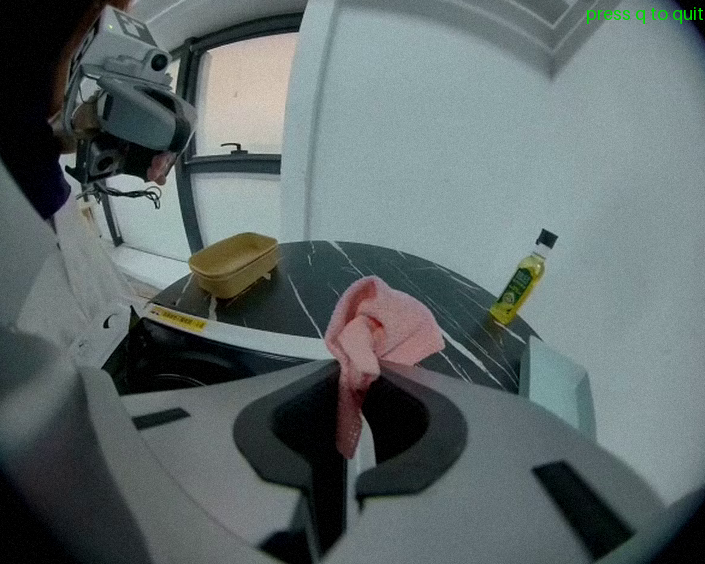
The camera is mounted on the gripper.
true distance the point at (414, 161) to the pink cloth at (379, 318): 70.1 centimetres.
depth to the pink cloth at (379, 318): 10.5 centimetres.
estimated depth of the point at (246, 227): 105.0 centimetres.
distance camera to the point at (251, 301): 28.9 centimetres.
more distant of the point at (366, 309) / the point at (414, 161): The point at (414, 161).
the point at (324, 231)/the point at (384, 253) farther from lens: The point at (324, 231).
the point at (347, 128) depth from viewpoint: 54.1 centimetres.
